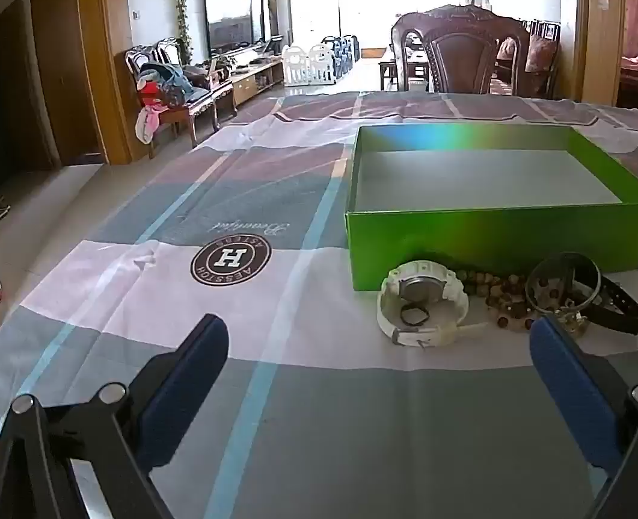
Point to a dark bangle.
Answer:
(564, 279)

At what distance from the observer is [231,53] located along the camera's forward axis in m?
3.866

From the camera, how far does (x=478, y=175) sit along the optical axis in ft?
1.385

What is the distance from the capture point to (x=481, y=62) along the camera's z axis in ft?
3.139

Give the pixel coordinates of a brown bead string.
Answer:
(503, 296)

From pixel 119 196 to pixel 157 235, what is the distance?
2.457 m

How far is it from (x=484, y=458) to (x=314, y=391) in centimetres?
11.2

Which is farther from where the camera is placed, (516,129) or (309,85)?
(309,85)

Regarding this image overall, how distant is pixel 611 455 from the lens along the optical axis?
5.1 cm

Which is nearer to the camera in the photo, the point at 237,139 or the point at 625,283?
the point at 625,283

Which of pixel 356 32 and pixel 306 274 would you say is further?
pixel 356 32

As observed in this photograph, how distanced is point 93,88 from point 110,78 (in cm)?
26.1

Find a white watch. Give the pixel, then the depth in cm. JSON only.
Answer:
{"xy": [423, 300], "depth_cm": 27.0}

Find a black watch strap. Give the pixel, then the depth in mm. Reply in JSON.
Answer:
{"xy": [627, 311], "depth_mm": 204}

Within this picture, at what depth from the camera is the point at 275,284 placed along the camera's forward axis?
319mm

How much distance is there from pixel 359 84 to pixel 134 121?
2.721m

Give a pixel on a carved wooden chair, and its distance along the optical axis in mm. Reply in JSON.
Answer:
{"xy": [461, 54], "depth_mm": 965}

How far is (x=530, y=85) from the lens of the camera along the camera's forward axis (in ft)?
7.070

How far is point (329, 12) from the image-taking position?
4.936 metres

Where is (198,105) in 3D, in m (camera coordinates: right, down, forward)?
(-1.094, -1.291, 2.921)

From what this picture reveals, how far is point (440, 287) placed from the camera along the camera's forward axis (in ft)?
0.841

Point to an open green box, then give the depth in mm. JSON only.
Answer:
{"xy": [496, 238], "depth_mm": 249}

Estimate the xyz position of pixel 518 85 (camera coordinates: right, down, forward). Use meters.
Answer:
(0.617, -0.539, 0.947)
